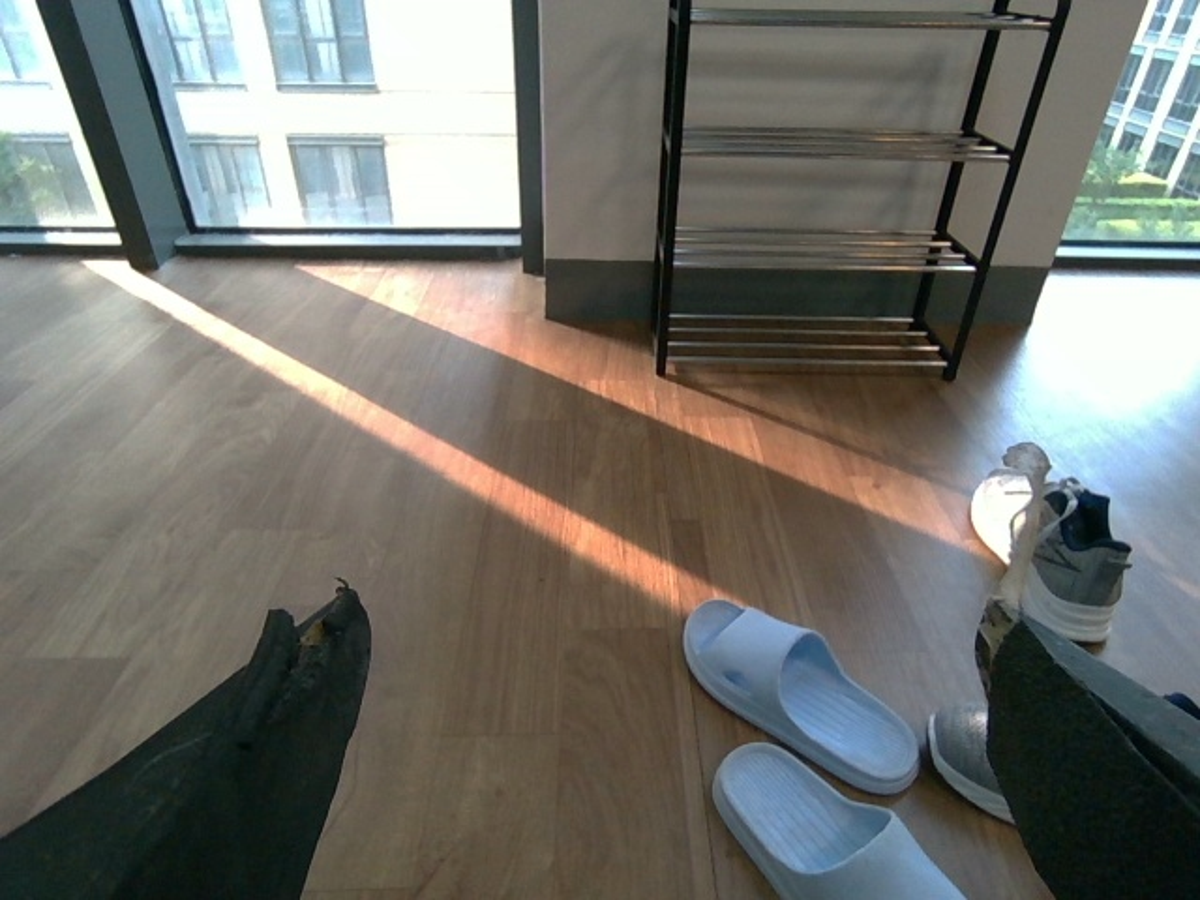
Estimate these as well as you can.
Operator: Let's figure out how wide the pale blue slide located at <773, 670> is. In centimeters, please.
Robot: about 9.5 centimeters
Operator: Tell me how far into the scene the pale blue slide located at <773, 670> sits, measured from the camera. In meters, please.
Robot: about 0.666 meters
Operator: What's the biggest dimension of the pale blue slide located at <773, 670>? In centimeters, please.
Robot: about 23.4 centimeters
